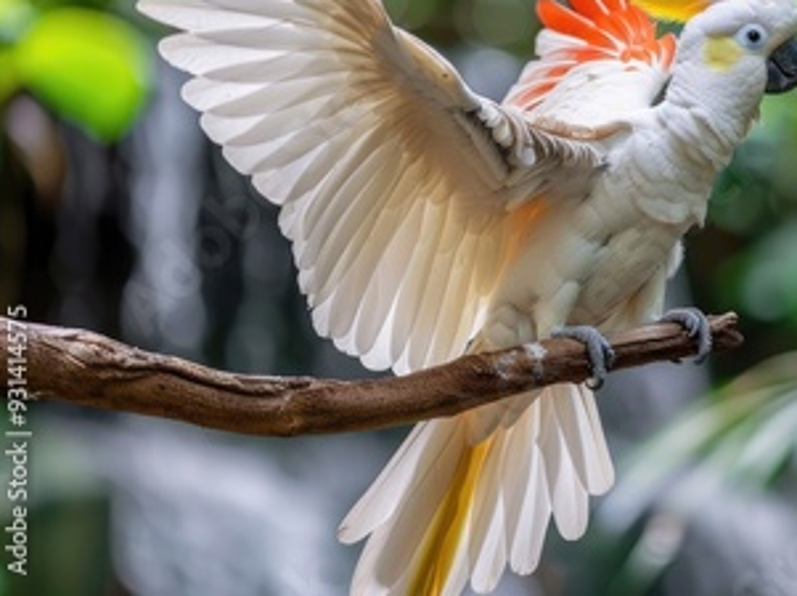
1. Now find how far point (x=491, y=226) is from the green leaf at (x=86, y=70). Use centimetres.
52.6
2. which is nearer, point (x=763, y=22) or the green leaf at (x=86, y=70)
point (x=763, y=22)
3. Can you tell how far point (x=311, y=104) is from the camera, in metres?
1.796
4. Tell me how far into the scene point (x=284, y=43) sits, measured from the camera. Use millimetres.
1754
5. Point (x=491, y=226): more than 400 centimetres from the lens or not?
No.
